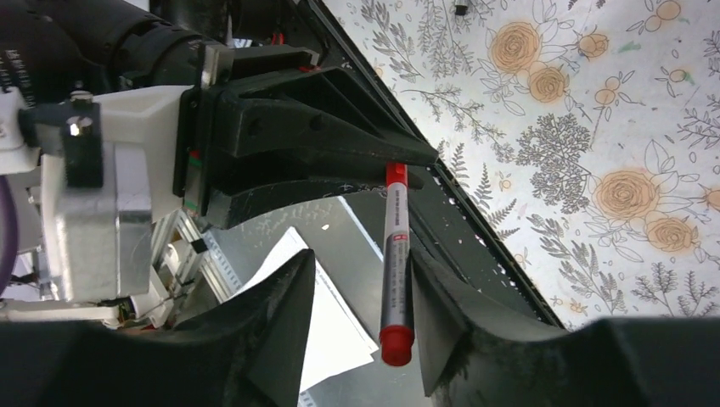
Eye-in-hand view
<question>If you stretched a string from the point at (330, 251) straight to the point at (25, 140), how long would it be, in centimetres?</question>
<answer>41.8 cm</answer>
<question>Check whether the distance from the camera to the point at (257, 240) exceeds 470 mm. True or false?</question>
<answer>true</answer>
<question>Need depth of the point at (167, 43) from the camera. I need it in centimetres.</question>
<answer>17.3 cm</answer>
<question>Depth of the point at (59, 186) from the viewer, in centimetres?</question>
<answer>9.7 cm</answer>
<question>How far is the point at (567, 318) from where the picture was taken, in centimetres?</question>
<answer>33.7 cm</answer>
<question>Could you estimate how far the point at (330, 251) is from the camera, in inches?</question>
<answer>19.9 in</answer>
